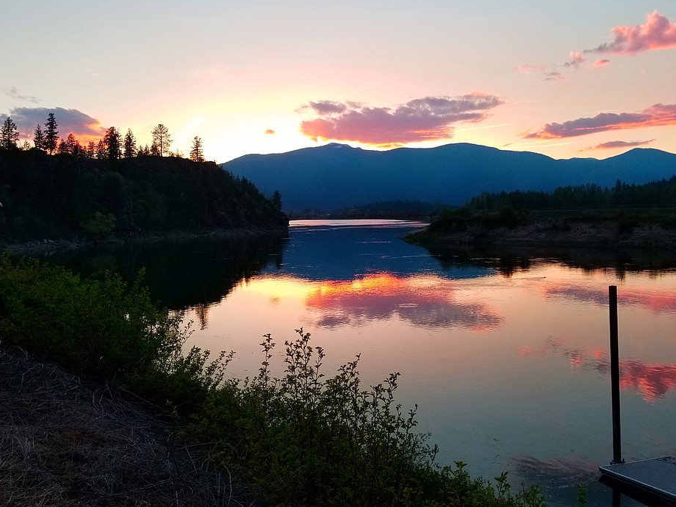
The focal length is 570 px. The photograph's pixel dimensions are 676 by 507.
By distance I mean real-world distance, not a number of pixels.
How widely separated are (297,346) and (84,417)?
3.73 meters

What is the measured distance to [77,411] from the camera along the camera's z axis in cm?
1000

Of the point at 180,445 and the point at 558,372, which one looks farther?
the point at 558,372

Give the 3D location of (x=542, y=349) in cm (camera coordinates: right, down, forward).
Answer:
(870, 408, 2388)

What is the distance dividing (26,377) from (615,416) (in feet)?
42.8

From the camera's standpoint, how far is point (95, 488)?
6995 millimetres

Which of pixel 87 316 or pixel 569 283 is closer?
pixel 87 316

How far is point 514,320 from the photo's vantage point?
98.4ft

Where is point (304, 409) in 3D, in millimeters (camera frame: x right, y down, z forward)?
(-560, 2647, 9652)

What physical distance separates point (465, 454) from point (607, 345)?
13.7 m

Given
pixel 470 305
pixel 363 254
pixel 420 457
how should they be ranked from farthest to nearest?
pixel 363 254
pixel 470 305
pixel 420 457

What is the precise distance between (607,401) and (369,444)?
11.5 m

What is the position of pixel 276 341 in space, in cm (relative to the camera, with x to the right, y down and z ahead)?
(-273, 394, 2559)

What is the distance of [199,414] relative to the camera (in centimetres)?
1121

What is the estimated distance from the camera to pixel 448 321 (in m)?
29.6

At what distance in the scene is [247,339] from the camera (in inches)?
1027

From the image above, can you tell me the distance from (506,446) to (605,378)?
7.58 metres

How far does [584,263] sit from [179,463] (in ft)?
194

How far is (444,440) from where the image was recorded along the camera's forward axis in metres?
14.3

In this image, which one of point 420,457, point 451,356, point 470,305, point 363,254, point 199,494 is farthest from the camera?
point 363,254

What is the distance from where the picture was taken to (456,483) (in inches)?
396

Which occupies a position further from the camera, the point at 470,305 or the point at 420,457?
the point at 470,305

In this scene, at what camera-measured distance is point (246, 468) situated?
9203 mm
